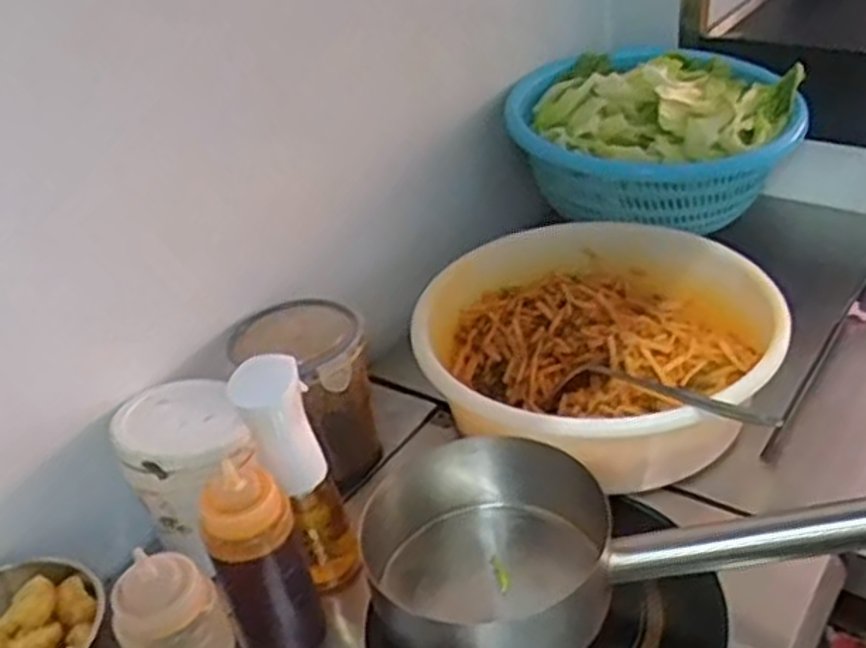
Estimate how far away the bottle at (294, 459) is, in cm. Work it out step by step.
Endpoints: (252, 356), (355, 578)
Actual size ≈ 20.7 cm
Size in pixels = √((355 - 252)² + (578 - 356)²) = 245 px
Focal length ≈ 890 px
Depth = focal length · actual size / size in pixels = 890 · 20.7 / 245 = 75.2 cm
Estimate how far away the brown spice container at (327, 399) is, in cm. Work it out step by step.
Endpoints: (241, 320), (371, 472)
Actual size ≈ 20.6 cm
Size in pixels = √((371 - 241)² + (472 - 320)²) = 200 px
Depth = focal length · actual size / size in pixels = 890 · 20.6 / 200 = 91.7 cm
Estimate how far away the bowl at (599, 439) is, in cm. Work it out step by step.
Endpoints: (410, 342), (790, 342)
Actual size ≈ 40.8 cm
Size in pixels = 790 - 410 = 380 px
Depth = focal length · actual size / size in pixels = 890 · 40.8 / 380 = 95.6 cm
